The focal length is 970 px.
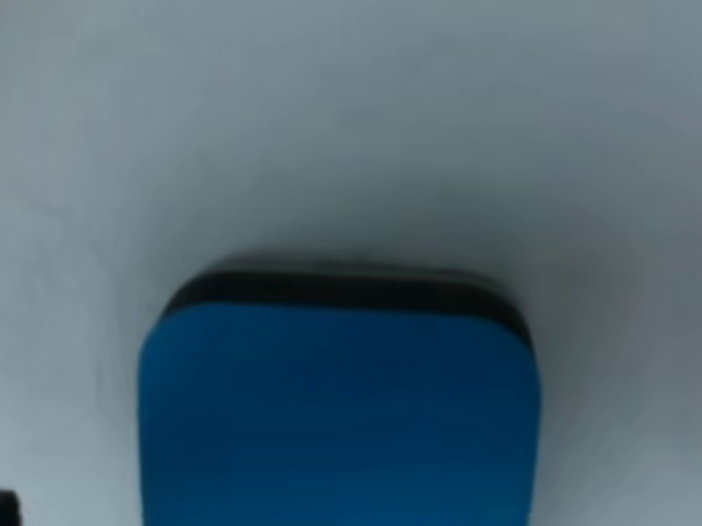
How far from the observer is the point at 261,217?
13.4 cm

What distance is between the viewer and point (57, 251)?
13.6 centimetres

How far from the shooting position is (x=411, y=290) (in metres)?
0.13

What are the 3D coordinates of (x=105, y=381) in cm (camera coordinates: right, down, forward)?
(-3.6, 1.7, 14.1)

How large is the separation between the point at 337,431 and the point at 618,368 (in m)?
0.04

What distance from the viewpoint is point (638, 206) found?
132 mm

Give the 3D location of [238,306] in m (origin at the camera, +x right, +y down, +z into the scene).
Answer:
(-0.014, 0.005, 0.120)

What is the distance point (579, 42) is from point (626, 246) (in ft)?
0.09

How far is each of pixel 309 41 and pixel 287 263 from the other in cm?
3.0

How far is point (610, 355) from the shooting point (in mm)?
138

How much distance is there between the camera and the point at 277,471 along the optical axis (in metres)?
0.12

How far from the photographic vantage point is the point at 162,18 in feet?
0.42

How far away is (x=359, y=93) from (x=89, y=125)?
3.6 cm

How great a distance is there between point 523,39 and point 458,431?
0.05 m

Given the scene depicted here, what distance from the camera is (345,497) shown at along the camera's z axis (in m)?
0.13

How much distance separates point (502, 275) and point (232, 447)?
1.71 inches

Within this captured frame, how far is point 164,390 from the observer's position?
0.12 metres

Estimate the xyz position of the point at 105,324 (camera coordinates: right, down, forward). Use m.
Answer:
(-0.035, 0.009, 0.139)
